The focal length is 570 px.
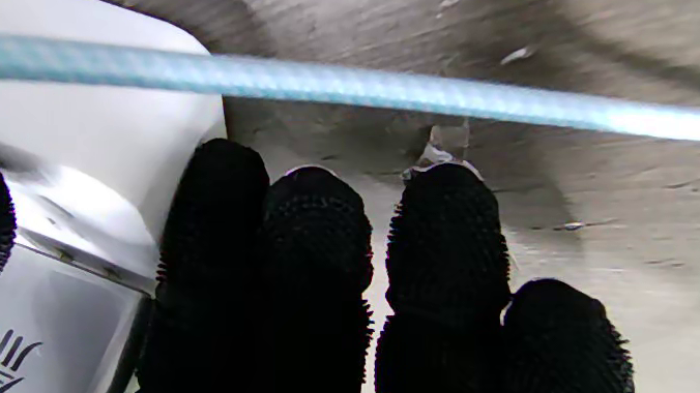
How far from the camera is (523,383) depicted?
8.4cm

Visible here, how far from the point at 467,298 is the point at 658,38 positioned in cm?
4.0

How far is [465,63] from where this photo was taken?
3.00 inches

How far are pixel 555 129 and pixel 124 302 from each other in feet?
0.28

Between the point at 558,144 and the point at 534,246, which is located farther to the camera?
the point at 534,246

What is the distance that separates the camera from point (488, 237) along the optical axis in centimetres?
8.6

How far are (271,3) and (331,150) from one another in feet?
0.12

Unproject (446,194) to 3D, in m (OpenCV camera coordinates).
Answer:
(0.014, 0.000, 0.086)

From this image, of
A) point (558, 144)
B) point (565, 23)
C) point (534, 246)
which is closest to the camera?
point (565, 23)

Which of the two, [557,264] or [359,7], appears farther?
[557,264]

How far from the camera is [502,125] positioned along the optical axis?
0.282 feet

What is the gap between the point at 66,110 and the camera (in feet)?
0.24

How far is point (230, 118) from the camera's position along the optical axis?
0.11m

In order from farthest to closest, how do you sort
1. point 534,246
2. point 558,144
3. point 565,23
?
point 534,246 → point 558,144 → point 565,23

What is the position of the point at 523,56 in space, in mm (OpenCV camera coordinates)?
(21, -17, 72)

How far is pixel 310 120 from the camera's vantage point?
0.10 metres

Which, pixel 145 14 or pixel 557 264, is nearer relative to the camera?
pixel 145 14

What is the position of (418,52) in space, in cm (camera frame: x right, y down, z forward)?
(0.9, -1.9, 7.7)

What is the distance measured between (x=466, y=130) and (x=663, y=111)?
0.03m

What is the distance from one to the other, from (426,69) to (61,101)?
0.05 metres

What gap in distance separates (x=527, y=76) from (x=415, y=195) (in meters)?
0.02

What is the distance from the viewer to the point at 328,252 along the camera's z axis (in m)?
0.08

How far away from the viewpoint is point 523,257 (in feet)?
0.41
